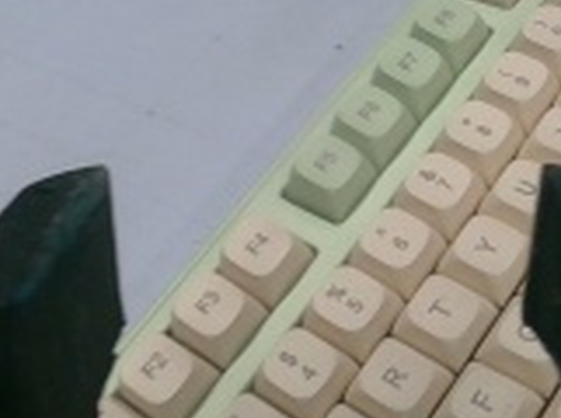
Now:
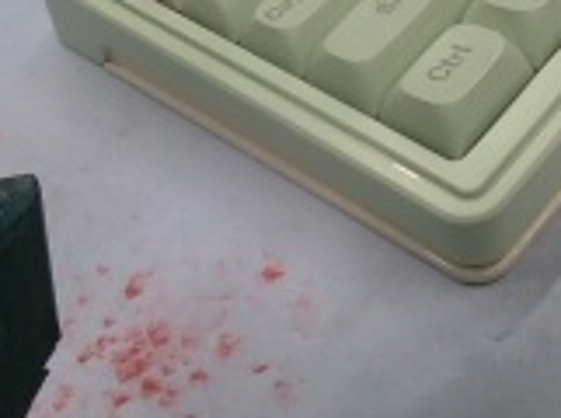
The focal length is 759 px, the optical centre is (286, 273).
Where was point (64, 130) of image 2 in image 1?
out of view
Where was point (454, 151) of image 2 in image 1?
out of view
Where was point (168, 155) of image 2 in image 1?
out of view
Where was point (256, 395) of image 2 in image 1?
out of view
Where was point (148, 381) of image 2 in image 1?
out of view
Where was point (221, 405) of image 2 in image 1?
out of view
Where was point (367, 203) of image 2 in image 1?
out of view
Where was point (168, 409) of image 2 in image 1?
out of view
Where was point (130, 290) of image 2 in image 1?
out of view
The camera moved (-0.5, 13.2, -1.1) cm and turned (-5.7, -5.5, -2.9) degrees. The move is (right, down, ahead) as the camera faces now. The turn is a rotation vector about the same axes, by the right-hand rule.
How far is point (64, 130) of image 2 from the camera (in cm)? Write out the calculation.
In image 1: out of view, so can't triangulate
Depth ≈ 20.0 cm
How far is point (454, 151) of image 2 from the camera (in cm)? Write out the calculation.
In image 1: out of view, so can't triangulate
Depth ≈ 13.0 cm
